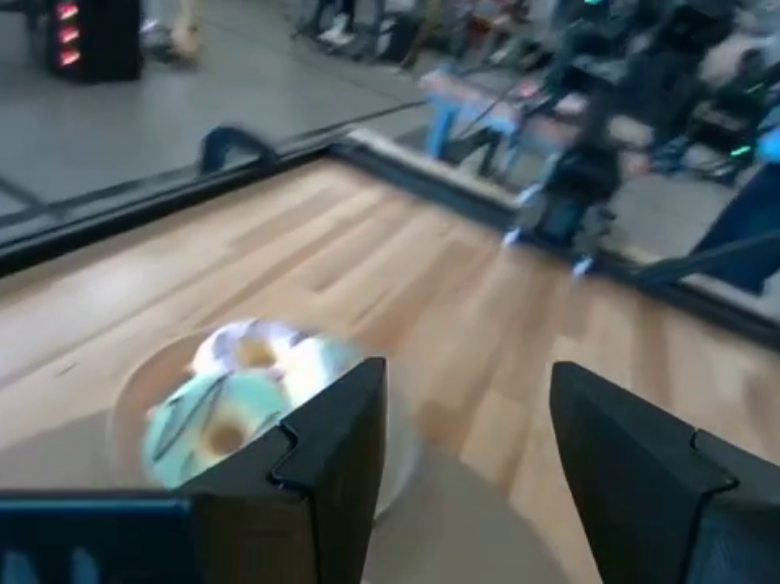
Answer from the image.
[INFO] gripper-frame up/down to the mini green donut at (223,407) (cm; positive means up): -10.4
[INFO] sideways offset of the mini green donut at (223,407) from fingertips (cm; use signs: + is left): +12.8
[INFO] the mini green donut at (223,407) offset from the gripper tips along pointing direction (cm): 15.9
